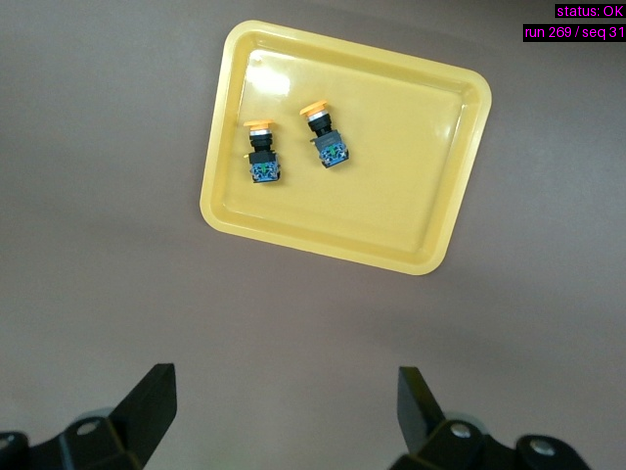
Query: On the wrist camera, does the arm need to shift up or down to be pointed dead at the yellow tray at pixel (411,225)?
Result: up
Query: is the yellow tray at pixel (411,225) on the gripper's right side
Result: yes
